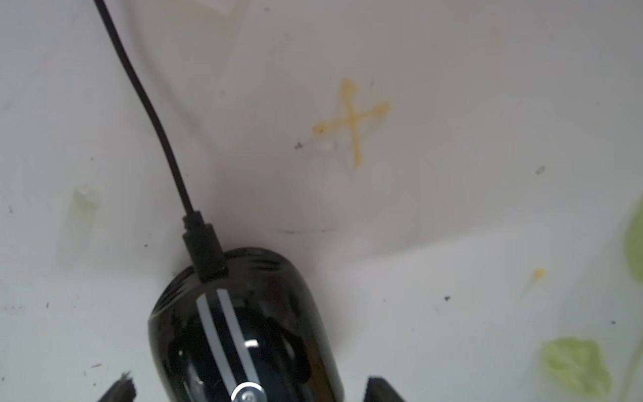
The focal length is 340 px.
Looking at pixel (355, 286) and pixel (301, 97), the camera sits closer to pixel (301, 97).
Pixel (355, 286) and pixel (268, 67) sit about 0.084 m from each other.
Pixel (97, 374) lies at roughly 0.123 m from the camera.
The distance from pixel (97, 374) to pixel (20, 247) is 0.057 m.
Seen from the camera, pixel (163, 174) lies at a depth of 0.109 m.
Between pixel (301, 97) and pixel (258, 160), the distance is 0.025 m.
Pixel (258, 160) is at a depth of 0.117 m.
